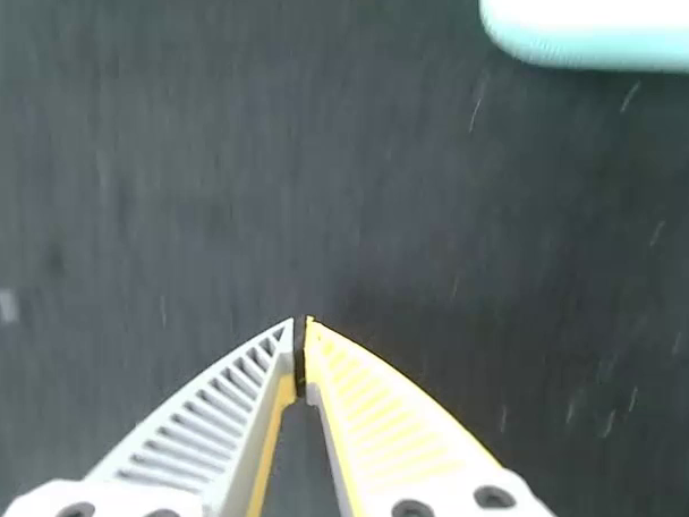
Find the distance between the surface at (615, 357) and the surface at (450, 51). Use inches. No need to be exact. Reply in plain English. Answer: Looks like 4 inches.
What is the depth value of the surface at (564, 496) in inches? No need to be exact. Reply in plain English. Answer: Roughly 6 inches from the viewpoint.
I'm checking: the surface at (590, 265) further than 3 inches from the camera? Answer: yes
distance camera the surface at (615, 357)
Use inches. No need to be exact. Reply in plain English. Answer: I'd say 6 inches.
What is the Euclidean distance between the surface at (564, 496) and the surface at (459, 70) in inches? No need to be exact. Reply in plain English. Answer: I'd say 5 inches.
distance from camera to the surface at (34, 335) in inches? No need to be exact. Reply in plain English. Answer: Estimated at 6 inches.
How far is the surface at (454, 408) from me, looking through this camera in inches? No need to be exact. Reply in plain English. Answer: It's 6 inches away.
